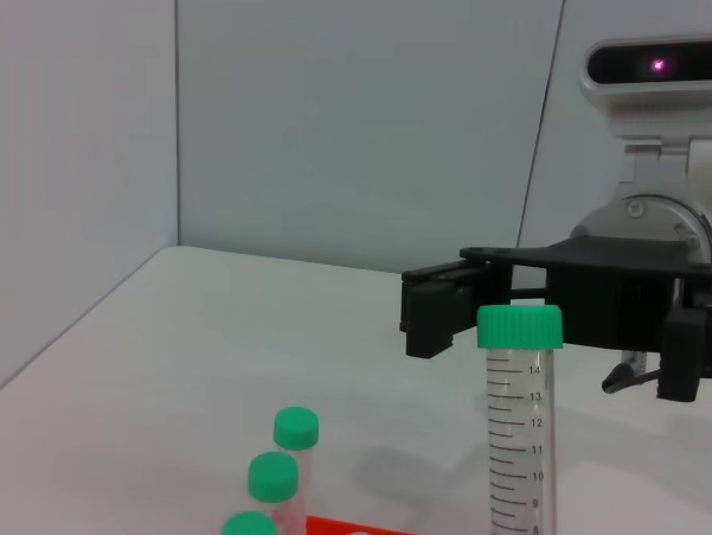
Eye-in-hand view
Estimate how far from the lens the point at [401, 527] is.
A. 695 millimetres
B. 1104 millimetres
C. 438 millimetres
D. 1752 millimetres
C.
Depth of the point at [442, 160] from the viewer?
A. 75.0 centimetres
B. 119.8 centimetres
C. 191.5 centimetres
A.
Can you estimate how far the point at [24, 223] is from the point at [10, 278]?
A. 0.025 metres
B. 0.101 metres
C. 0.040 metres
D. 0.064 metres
C.
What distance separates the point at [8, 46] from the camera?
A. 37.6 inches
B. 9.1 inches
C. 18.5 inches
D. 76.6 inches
C.
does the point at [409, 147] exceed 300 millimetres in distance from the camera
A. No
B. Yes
B.
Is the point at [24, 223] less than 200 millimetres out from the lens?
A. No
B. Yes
A.
